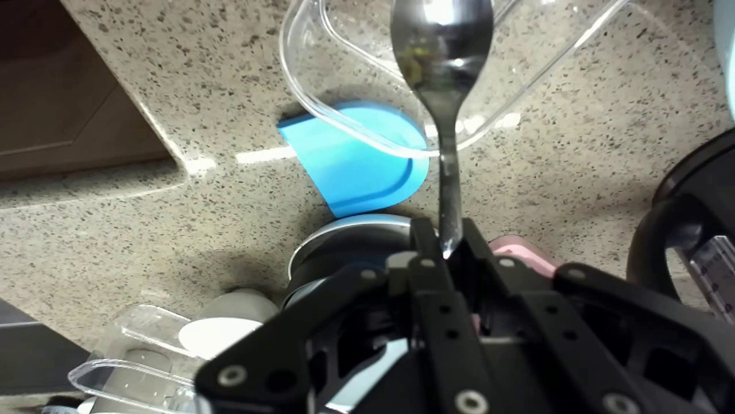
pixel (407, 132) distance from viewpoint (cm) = 30.7
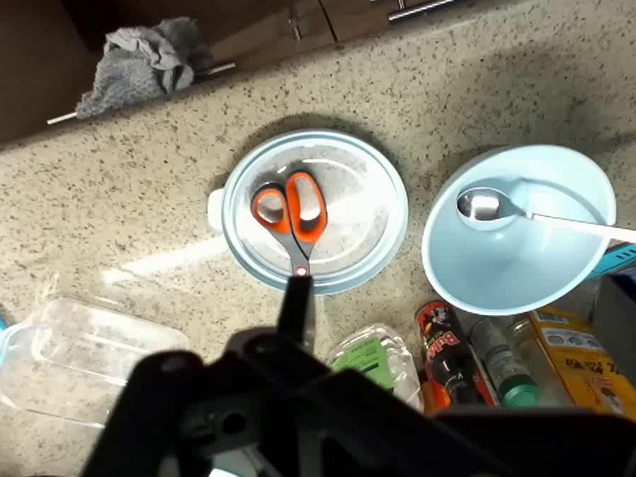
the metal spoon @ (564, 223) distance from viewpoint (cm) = 49.0
